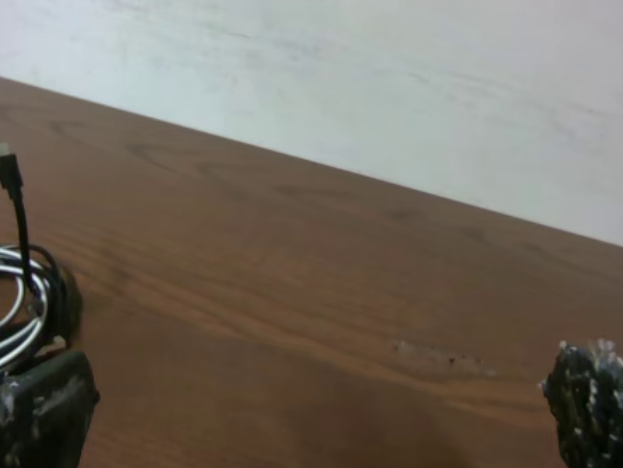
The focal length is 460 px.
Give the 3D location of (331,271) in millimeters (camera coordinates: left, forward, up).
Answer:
(-18, 424, -34)

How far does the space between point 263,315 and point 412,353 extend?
0.119 metres

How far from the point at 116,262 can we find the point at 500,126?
0.462m

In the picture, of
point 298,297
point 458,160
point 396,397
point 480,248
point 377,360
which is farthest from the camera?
point 458,160

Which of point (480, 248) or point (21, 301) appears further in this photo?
point (480, 248)

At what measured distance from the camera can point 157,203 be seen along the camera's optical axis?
1.523ft

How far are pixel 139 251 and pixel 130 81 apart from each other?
34.9cm

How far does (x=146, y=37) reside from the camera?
0.601m

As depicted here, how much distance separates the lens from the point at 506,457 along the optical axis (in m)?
0.288

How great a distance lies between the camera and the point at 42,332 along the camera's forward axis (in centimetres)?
28.2

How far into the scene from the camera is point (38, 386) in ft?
0.254

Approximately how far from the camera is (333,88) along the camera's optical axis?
1.905ft

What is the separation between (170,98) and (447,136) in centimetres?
38.1

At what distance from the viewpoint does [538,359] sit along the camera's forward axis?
14.66 inches

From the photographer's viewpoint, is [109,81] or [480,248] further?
[109,81]

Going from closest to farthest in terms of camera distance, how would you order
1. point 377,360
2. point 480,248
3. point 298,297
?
point 377,360 < point 298,297 < point 480,248

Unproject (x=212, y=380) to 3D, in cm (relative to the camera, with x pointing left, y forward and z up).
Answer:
(6.5, 29.6, -9.5)

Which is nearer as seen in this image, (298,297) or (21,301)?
(21,301)

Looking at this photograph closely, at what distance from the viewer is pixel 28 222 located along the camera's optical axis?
40.0cm

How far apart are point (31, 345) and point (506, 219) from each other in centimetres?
53.4

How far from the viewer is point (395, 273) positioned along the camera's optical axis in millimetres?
439

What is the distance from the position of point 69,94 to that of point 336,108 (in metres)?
0.400

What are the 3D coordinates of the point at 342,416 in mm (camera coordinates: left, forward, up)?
(-20, 292, -117)
